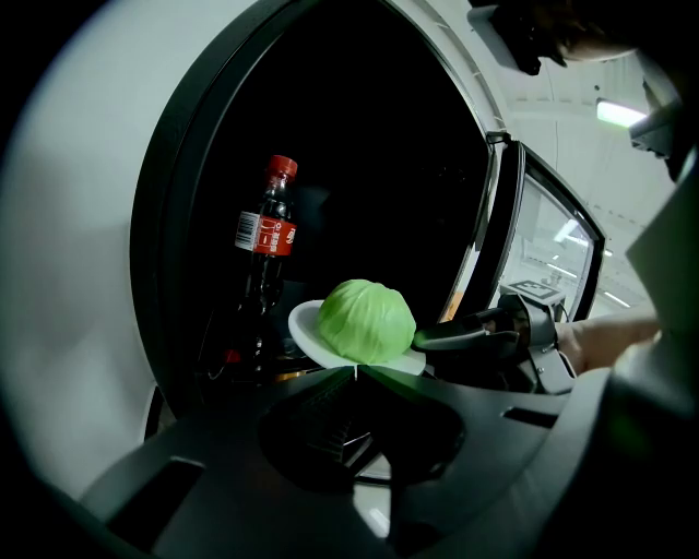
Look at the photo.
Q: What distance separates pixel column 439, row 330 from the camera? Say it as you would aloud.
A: Sixteen centimetres
